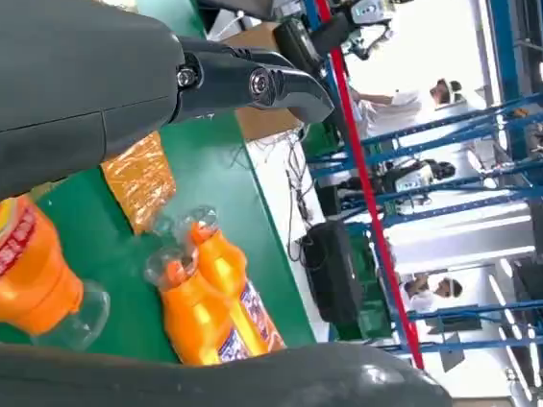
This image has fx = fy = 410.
Which is nearest the camera out of pixel (x=320, y=173) and pixel (x=200, y=292)? pixel (x=200, y=292)
Can you tell how far pixel (x=219, y=355) is from the camera? 44.2cm
Guess how far pixel (x=201, y=350) is from the lens. 43.0cm
How far back from the lens is pixel (x=336, y=153)? 298.3cm
What depth does the camera see pixel (x=239, y=32) at? 86.1cm
How far from pixel (x=336, y=153) is pixel (x=200, y=292)? 264.1cm
i need the depth for pixel (x=208, y=262) 49.0cm
